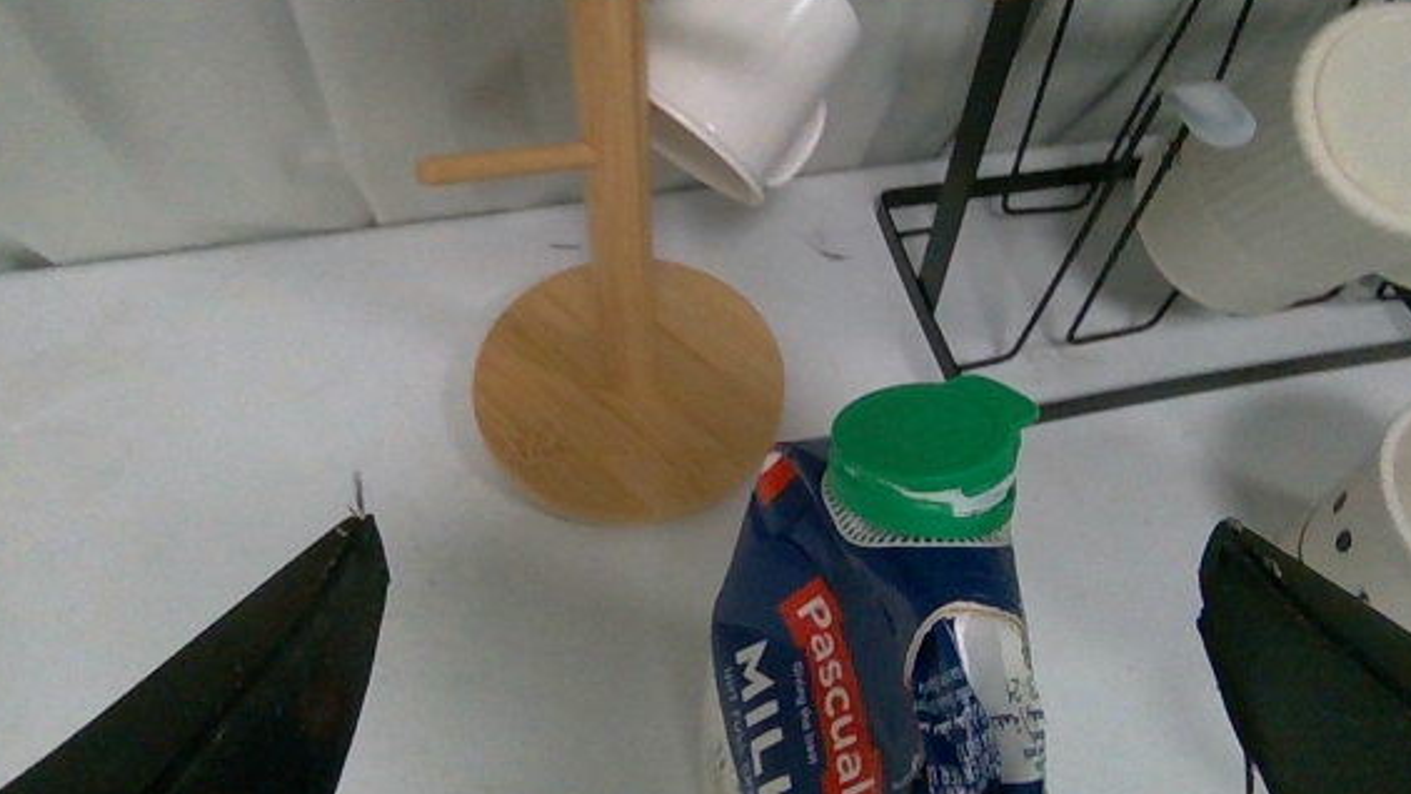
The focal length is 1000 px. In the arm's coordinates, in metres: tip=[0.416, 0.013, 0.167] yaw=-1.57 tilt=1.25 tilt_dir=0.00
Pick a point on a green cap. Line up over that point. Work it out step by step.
Green cap: pixel (930, 453)
Going straight down, the gripper lands: below the picture
Gap right in the picture: about 0.031 m
Gap up in the picture: about 0.037 m
Picture right, in the arm's axes = (cos(yaw), sin(yaw)) = (cos(-1.57), sin(-1.57)) = (0.001, -1.000)
Picture up, in the arm's axes = (-sin(yaw), cos(yaw)) = (1.000, 0.001)
Move = gap right * picture right + gap up * picture up = 0.031 * (0.001, -1.000) + 0.037 * (1.000, 0.001) = (0.037, -0.031) m
New position = tip + move = (0.416, 0.013) + (0.037, -0.031) = (0.453, -0.018) m
Distance to move = sqrt(0.037^2 + (-0.031)^2) = 0.048 m
Already lined up (within 0.02 m)? 0.048 >= 0.02, so no
